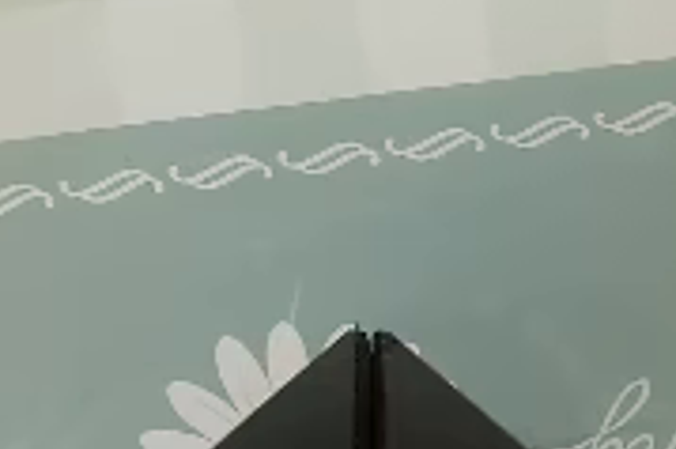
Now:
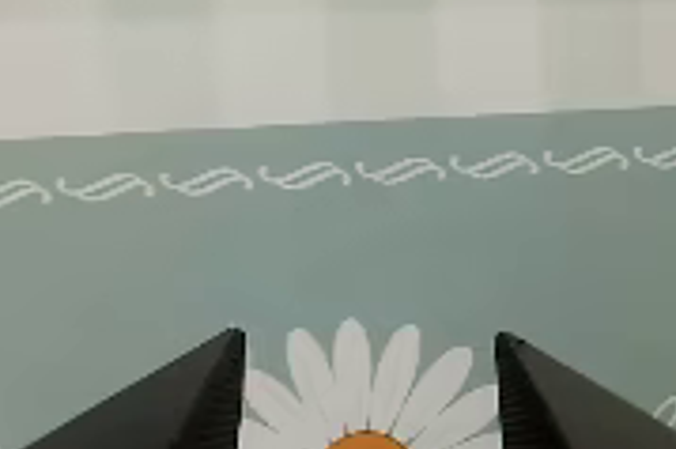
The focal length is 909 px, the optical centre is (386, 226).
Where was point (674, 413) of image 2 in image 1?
[641, 396]
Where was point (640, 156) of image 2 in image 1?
[601, 123]
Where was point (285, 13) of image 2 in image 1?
out of view
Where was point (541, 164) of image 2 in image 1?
[488, 139]
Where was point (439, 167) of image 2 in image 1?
[373, 152]
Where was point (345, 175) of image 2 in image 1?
[265, 168]
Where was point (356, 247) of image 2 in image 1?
[285, 245]
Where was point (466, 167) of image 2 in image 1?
[403, 149]
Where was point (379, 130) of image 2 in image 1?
[301, 114]
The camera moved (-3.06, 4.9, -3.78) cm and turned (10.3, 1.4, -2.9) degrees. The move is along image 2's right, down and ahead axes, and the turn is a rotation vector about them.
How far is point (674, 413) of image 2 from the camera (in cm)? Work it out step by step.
Same point in image 1: (641, 396)
Lens distortion: small
Without the rotation = (641, 396) rotated by (-10.3, -1.4, 2.9) degrees = (616, 584)
Disparity in y = 584 - 413 = 171 px
Pixels from centre = 584 - 226 = 358 px
Depth = (focal length × move down - pixels from centre × move ahead) / disparity = (909 × 4.9 - 358 × (-3.78)) / 171 = (4454.1 - (-1353.24)) / 171 = 5807.34 / 171 = 34.0 cm
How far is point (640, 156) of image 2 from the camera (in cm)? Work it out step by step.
Same point in image 1: (601, 123)
Lens distortion: small
Without the rotation = (601, 123) rotated by (-10.3, -1.4, 2.9) degrees = (578, 297)
Disparity in y = 297 - 156 = 141 px
Pixels from centre = 297 - 226 = 71 px
Depth = (focal length × move down - pixels from centre × move ahead) / disparity = (909 × 4.9 - 71 × (-3.78)) / 141 = (4454.1 - (-268.38)) / 141 = 4722.48 / 141 = 33.5 cm
